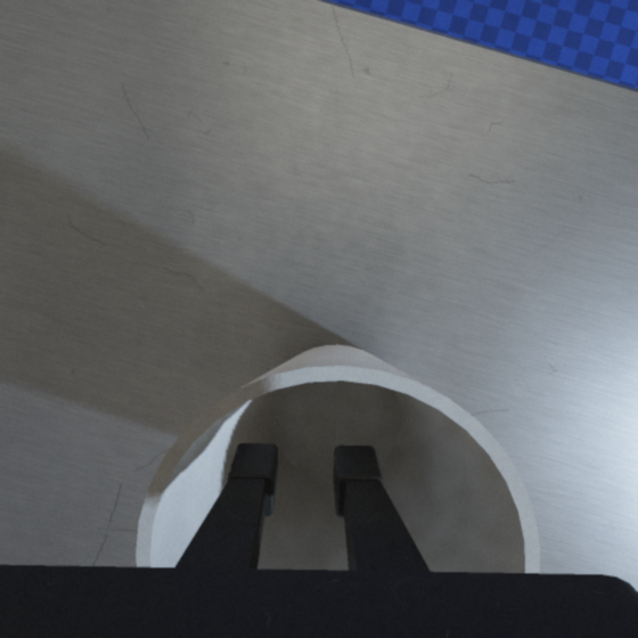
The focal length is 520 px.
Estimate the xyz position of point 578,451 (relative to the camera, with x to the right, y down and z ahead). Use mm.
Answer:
(105, 54, 211)

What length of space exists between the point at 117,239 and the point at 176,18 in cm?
8.7

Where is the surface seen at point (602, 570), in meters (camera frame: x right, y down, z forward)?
(0.117, 0.104, 0.216)

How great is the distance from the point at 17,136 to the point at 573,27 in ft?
3.725

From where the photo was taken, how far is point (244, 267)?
208 mm

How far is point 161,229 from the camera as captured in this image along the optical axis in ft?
0.680

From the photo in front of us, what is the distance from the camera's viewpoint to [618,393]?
0.684 ft

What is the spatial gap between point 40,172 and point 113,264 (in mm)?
46

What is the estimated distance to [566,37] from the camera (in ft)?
3.352

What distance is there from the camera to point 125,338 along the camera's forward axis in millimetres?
212

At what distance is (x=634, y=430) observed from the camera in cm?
21.0

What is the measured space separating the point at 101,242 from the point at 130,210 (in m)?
0.017

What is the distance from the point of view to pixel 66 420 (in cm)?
21.7

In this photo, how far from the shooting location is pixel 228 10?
198mm

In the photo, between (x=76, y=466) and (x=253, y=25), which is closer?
(x=253, y=25)
